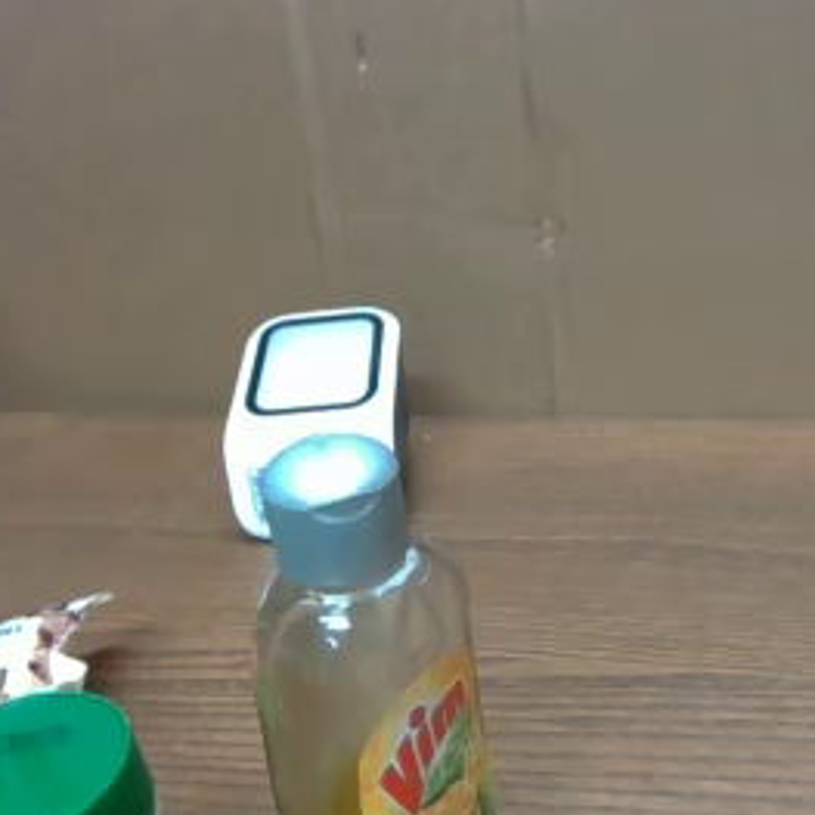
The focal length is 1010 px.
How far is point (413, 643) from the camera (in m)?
0.228
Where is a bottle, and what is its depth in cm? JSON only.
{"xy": [370, 717], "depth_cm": 22.7}
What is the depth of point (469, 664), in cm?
24.6
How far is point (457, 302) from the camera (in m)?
0.635
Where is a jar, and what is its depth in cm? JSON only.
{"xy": [32, 773], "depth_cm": 26.0}
